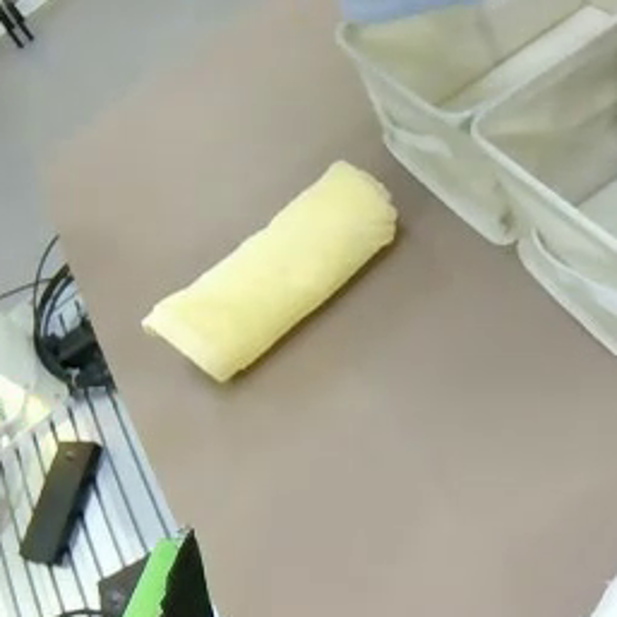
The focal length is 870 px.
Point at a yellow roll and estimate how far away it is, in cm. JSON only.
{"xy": [250, 298], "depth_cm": 70.2}
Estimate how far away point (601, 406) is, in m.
0.600
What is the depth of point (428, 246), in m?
0.751
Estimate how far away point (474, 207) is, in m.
0.729
